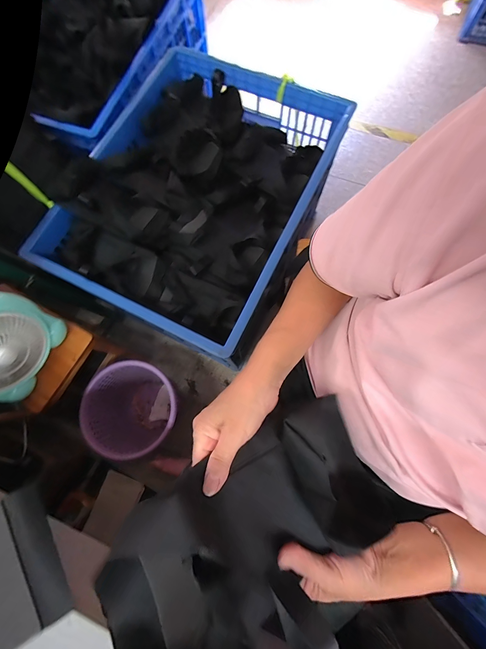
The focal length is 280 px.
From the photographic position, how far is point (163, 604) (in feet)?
0.825

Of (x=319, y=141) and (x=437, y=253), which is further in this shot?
(x=319, y=141)

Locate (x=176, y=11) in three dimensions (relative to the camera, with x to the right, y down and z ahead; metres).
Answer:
(-0.229, -1.072, 0.952)

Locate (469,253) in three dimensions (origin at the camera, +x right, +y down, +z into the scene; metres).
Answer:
(0.127, -0.040, 0.156)

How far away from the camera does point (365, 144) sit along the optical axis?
1.304 m

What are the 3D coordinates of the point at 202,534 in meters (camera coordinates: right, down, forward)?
(-0.031, 0.159, 0.210)

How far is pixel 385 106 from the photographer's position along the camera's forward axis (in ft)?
4.387

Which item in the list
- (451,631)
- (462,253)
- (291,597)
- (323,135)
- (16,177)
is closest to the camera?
(462,253)

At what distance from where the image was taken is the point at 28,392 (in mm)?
676

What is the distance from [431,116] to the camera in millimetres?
1320

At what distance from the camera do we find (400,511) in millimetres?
351

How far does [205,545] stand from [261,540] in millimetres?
105

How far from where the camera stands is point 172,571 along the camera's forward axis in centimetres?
27.2

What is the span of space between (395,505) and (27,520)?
46.8 centimetres

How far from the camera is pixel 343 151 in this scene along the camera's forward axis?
1.310 metres

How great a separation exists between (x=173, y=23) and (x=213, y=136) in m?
0.555

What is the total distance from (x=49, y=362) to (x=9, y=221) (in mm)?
497

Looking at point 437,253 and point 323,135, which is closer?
point 437,253

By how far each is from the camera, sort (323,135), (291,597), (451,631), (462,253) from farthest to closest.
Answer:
(323,135) > (451,631) > (291,597) > (462,253)

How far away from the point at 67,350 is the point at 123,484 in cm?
44.7

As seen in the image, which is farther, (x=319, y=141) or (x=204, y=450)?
(x=319, y=141)

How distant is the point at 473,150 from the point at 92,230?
0.782m

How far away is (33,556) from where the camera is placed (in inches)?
13.32
